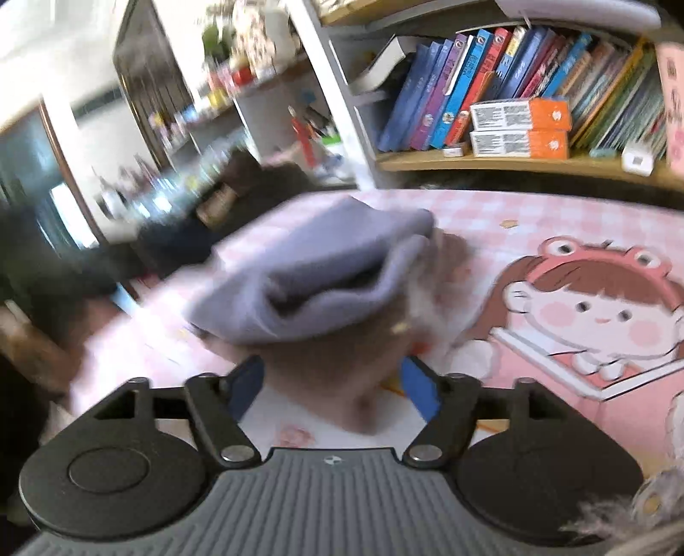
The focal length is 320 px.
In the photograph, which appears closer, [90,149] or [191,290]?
[191,290]

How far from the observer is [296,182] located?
0.714 m

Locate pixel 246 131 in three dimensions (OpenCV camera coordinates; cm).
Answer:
(-22.2, -40.3, 74.8)

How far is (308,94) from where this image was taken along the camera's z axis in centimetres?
87.6

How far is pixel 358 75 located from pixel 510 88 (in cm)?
28.2

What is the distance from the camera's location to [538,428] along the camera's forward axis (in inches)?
2.13

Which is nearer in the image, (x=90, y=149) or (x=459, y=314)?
(x=459, y=314)

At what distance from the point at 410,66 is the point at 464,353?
49.4cm

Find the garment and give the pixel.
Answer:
[316, 274]

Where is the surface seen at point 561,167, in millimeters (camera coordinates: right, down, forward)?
(299, -153, 314)

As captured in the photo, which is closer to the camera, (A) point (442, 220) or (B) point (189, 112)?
(A) point (442, 220)

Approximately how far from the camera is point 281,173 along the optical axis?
692 millimetres

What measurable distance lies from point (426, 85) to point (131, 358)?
609 millimetres

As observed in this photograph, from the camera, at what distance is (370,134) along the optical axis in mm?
560

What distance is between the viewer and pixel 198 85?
4.011ft

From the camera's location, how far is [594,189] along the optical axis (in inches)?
12.00

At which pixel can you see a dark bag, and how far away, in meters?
(256, 187), 0.665 meters

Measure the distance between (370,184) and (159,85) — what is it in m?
1.834

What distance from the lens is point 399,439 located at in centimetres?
15.7
